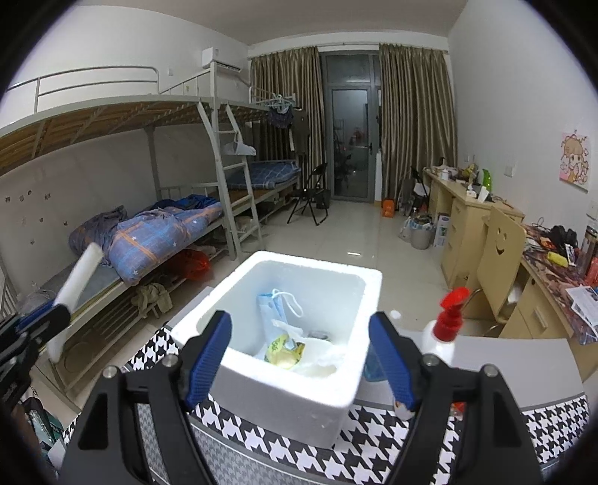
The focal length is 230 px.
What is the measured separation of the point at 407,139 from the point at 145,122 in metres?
3.356

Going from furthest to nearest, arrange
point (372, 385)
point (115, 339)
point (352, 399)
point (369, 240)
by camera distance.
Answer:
point (369, 240)
point (115, 339)
point (372, 385)
point (352, 399)

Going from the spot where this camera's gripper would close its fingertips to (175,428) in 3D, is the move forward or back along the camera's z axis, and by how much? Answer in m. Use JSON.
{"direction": "back", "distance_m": 0.086}

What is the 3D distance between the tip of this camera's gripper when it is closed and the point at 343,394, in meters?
0.066

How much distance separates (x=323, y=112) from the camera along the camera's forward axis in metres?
3.091

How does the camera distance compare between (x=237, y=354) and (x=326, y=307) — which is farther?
(x=326, y=307)

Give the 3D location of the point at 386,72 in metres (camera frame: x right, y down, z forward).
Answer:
(1.293, -2.725, 2.428)

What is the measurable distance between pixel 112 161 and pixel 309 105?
2.886 m

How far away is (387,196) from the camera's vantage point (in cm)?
330.3

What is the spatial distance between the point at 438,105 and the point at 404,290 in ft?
9.481

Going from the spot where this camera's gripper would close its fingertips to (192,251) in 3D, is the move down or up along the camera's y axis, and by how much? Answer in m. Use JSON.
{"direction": "up", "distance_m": 0.063}

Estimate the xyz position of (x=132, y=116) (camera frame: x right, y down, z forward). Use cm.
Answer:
(-128.4, -105.8, 116.4)

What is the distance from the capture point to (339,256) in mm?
2154

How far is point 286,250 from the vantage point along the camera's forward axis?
2.310 metres

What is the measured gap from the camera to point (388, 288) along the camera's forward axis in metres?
1.684

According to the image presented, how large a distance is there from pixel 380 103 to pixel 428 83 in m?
0.891

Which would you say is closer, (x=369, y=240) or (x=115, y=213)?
(x=115, y=213)

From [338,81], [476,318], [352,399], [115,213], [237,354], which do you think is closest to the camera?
[352,399]

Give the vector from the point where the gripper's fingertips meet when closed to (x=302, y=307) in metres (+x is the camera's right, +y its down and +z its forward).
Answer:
(0.003, 0.037, 0.183)

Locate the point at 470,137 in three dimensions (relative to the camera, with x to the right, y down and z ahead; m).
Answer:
(2.167, -1.489, 2.008)

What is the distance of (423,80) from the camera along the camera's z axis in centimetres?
227.6

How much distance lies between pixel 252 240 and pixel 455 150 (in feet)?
10.380

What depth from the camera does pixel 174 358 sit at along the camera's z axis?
0.071 m

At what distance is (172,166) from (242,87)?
6.743ft

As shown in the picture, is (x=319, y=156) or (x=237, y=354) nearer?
(x=237, y=354)

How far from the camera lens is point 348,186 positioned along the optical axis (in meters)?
3.706

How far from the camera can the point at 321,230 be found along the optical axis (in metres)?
2.745
